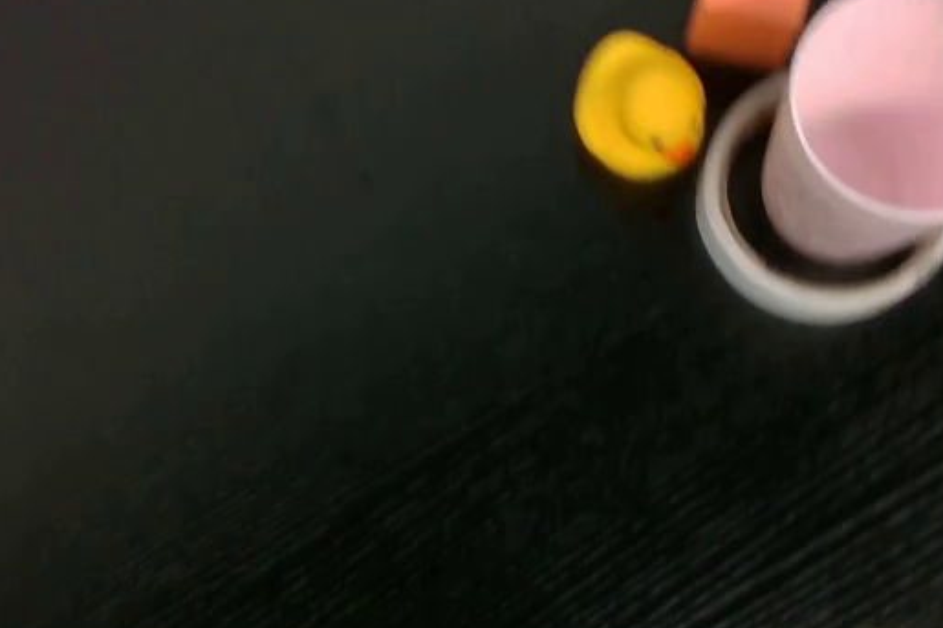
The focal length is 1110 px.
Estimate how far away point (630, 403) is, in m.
0.419
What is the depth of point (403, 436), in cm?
41.6
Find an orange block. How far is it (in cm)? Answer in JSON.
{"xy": [749, 17], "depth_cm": 43.0}
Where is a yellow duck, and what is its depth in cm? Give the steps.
Pixel: (639, 108)
Opposite edges: (578, 83), (701, 135)
Size in pixels = sqrt((701 - 578)**2 + (135 - 83)**2) = 134 px
Physical size ~ 5.3 cm
Depth = focal length * physical size / size in pixels = 1110 * 5.3 / 134 = 43.9 cm
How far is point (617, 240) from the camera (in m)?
0.431
